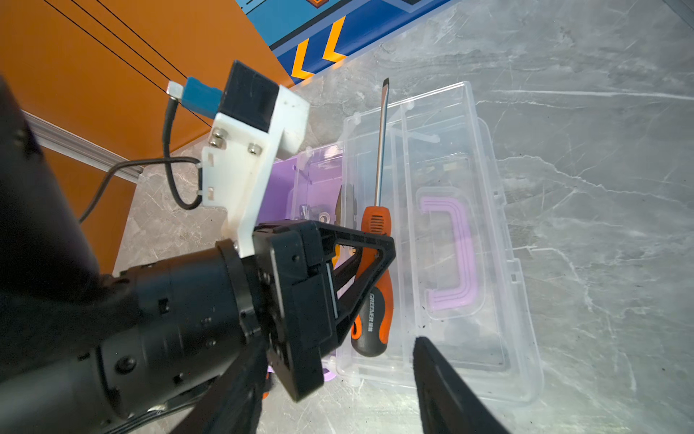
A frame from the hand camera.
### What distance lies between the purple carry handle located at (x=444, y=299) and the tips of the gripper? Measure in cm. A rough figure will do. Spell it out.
Twenty-three centimetres

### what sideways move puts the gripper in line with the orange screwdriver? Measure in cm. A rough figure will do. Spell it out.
Right two centimetres

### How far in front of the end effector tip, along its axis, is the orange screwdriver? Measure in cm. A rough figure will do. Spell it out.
Six centimetres

